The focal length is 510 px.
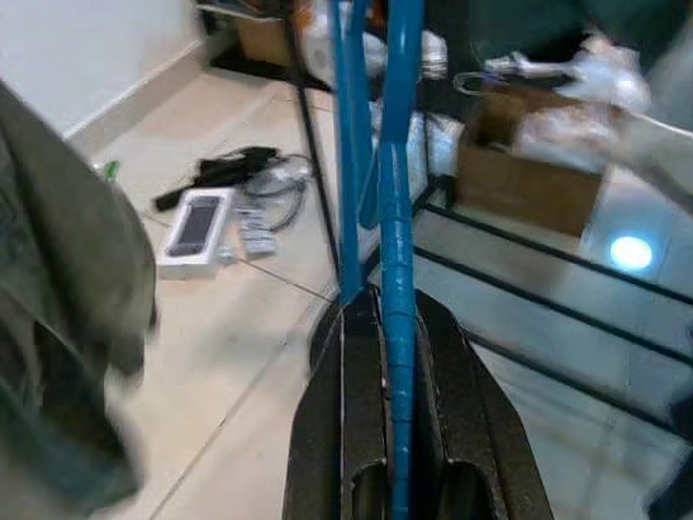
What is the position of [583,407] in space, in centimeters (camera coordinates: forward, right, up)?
(79.6, 36.5, -22.7)

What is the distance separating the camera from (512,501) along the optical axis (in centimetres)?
6.3

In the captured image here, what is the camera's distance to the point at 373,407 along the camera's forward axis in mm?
70

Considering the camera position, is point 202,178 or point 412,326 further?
point 202,178

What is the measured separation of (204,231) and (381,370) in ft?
3.547

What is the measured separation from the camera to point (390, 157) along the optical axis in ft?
0.328

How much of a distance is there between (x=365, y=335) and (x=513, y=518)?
0.033 m

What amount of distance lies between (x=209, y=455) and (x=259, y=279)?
0.354m

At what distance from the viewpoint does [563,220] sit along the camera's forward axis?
3.276ft

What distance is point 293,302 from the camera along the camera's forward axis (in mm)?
1012

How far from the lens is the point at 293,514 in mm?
62

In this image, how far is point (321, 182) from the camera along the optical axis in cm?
65.6

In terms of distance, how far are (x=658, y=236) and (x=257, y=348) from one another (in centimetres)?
78.4

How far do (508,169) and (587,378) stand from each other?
1.319 ft

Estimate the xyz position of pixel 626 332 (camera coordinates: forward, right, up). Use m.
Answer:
(0.845, 0.460, -0.119)

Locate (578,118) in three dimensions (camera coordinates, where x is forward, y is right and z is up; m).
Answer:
(1.006, 0.462, 0.281)

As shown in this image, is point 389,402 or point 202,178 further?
point 202,178

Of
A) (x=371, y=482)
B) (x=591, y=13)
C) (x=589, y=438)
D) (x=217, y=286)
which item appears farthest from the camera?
(x=217, y=286)

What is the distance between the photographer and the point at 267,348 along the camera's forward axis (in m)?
0.955

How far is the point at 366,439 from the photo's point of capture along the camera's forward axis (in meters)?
0.067

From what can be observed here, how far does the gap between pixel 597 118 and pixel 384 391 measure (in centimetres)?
108.8

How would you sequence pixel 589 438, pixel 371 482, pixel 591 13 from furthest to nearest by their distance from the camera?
1. pixel 589 438
2. pixel 591 13
3. pixel 371 482

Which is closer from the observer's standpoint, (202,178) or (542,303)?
(542,303)
